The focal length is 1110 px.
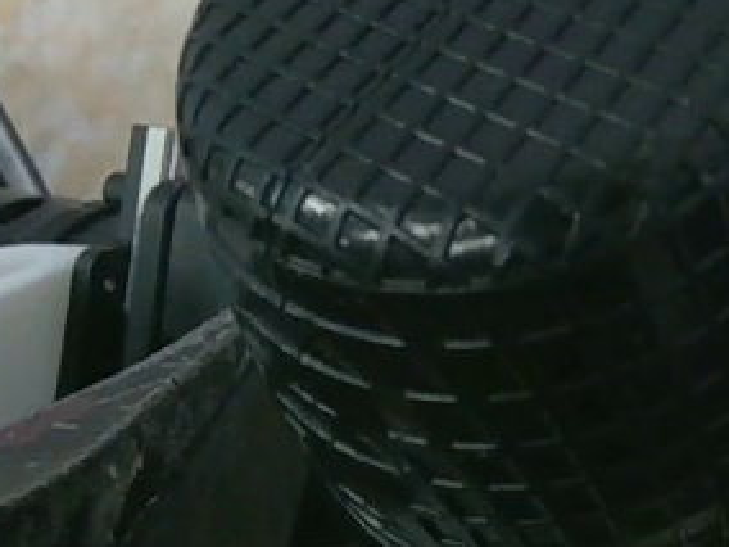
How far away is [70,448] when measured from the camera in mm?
95

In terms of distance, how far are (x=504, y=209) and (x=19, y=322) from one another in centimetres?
9.8

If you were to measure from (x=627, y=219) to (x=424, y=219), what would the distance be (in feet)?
0.039

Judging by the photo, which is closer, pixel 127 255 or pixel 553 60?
pixel 553 60

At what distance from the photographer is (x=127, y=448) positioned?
97 mm

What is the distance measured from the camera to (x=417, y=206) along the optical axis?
0.218ft

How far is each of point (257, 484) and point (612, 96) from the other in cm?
7.7

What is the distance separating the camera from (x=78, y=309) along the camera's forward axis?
0.534 feet

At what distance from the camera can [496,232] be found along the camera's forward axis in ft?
0.213

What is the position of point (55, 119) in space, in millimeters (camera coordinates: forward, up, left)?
(494, 65, 125)

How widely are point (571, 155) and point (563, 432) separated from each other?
0.020 metres

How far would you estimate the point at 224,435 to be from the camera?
119 mm

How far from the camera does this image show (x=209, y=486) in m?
0.116

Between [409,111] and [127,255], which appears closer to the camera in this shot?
[409,111]

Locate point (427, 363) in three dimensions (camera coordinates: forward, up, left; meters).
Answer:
(0.073, -0.006, -0.004)

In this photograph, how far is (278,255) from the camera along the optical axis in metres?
0.073

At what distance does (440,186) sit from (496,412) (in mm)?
16

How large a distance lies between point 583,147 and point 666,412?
2.0 centimetres

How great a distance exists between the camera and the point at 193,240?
0.514 feet

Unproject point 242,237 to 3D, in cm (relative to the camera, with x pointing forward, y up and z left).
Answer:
(7.6, 0.2, 0.8)
